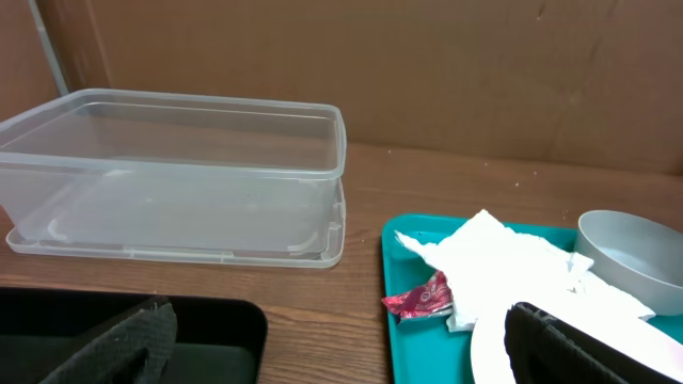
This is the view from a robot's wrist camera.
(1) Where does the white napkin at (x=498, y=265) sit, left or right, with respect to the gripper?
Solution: right
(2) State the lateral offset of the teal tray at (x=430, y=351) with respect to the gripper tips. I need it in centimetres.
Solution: right: 6.8 centimeters
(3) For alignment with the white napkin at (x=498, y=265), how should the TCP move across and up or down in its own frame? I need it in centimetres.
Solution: right: 15.0 centimeters, then down: 13.7 centimeters
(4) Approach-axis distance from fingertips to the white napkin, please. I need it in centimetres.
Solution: 19.8 centimeters
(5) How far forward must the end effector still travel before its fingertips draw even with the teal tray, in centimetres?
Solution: 11.7 centimeters
